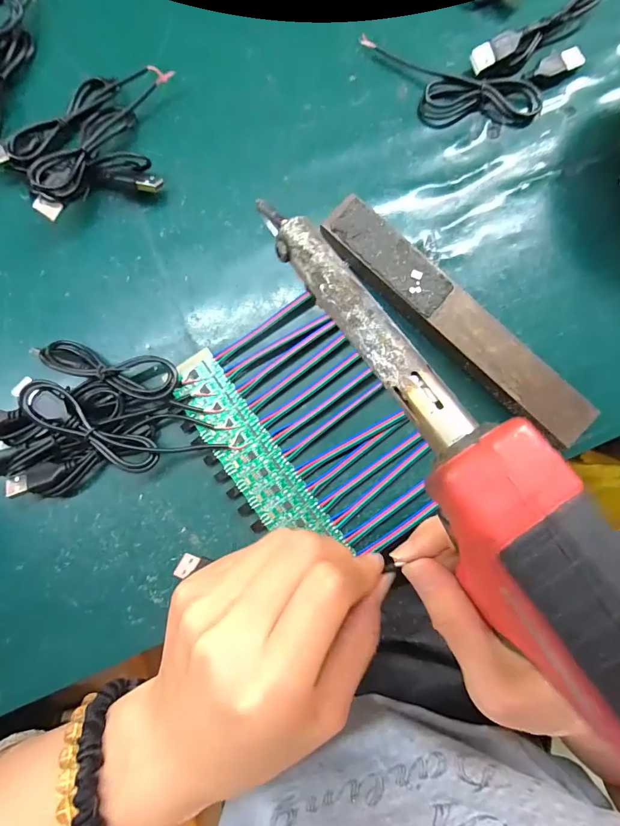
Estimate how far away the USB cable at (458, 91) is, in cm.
26.0
